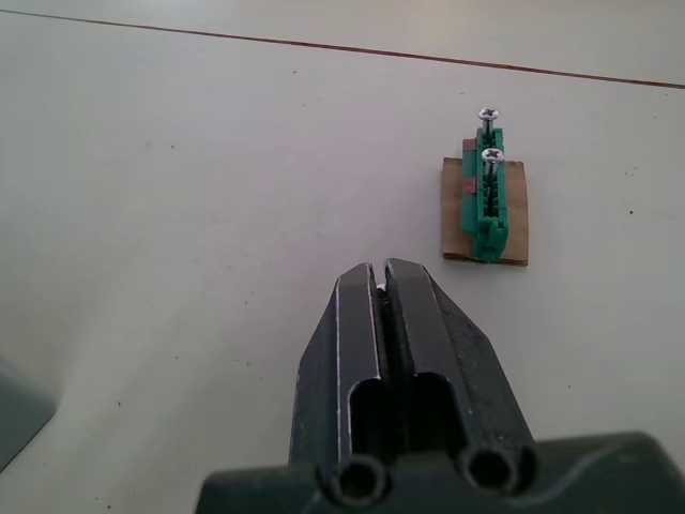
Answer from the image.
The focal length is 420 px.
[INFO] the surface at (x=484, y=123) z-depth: 0.136 metres
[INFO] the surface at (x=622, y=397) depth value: 0.100 metres
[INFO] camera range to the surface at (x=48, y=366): 0.117 metres
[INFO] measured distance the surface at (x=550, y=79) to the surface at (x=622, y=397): 0.138 metres
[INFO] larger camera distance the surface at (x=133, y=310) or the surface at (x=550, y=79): the surface at (x=550, y=79)
